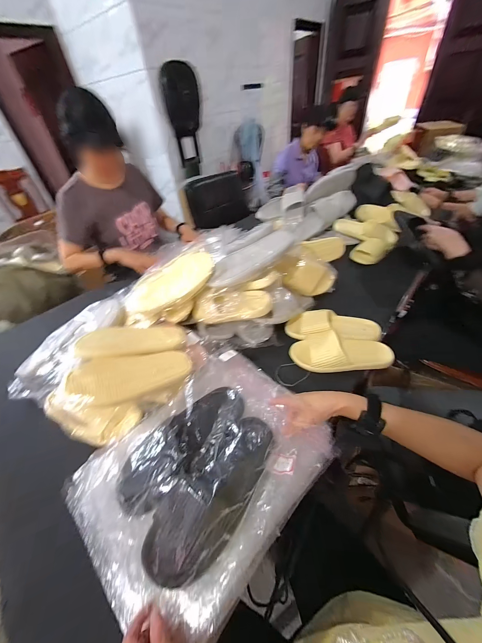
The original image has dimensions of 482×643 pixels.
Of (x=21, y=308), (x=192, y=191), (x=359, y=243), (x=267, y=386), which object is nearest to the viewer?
(x=267, y=386)

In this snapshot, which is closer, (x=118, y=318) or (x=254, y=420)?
(x=254, y=420)

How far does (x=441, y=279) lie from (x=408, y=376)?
16.22 inches

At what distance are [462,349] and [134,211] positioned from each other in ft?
5.015

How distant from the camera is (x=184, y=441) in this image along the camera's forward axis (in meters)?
0.394

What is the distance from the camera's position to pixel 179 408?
444 millimetres

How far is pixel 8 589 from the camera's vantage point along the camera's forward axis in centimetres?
36.1

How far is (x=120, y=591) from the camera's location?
337mm

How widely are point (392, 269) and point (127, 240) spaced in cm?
114.4

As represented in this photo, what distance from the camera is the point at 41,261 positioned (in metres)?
1.236

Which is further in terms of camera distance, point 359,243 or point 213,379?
point 359,243

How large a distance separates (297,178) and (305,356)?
1.883 m

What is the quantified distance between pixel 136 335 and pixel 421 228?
101.7cm

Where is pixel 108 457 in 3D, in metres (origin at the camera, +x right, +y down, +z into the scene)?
(-0.247, 0.255, 0.442)

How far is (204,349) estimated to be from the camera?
62.7 centimetres

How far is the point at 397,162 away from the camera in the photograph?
1.948 metres

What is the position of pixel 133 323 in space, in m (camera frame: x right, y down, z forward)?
(-0.308, 0.004, 0.675)

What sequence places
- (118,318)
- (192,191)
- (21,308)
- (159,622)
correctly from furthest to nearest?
(192,191) > (21,308) > (118,318) > (159,622)

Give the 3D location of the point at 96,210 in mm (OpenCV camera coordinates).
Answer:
(-634, -486, 1040)

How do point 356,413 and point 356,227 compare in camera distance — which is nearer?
point 356,413

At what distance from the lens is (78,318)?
0.699m

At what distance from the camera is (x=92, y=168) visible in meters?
0.907

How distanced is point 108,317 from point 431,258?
1.154 m
